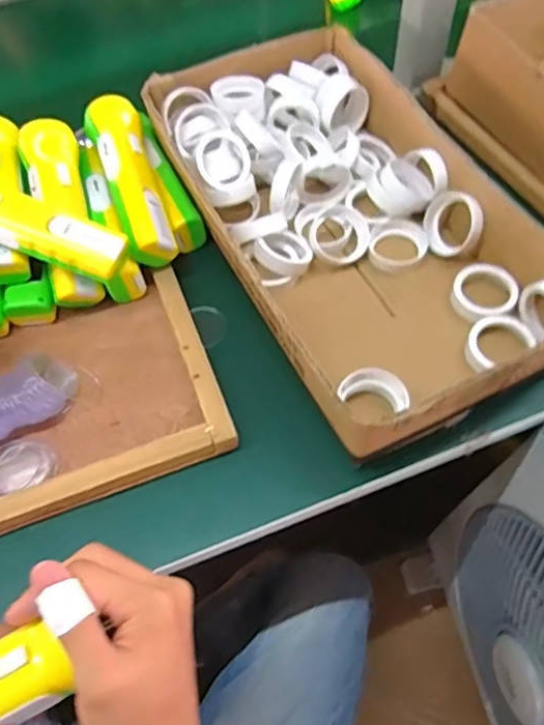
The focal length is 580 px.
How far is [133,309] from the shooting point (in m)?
0.532

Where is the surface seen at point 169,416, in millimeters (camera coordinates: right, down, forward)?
(-84, 45, 472)

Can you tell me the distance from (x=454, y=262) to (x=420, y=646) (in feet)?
1.790

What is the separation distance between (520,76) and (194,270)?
34.9cm

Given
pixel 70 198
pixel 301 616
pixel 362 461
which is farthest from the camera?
pixel 301 616

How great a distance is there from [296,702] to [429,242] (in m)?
0.434

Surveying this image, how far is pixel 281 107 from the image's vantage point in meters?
0.597

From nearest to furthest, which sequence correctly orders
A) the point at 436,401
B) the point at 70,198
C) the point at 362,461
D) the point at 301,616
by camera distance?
the point at 436,401 < the point at 362,461 < the point at 70,198 < the point at 301,616

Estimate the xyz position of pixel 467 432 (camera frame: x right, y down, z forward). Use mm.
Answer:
(154, 56, 460)

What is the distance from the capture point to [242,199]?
0.558 m

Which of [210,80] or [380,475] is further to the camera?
[210,80]

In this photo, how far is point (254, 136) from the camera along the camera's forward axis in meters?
0.580

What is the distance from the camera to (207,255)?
0.564 meters

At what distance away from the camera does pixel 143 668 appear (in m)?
0.275

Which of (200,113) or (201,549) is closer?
(201,549)

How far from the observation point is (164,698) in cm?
28.2

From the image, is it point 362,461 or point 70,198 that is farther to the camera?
point 70,198

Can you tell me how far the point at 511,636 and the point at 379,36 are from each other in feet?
2.585

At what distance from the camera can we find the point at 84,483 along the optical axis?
1.400 ft

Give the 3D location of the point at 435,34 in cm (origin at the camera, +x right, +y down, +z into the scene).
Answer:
(17.4, -34.8, 64.6)

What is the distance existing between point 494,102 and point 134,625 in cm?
57.9

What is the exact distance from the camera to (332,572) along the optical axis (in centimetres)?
63.6

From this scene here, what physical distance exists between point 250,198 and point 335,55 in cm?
19.5
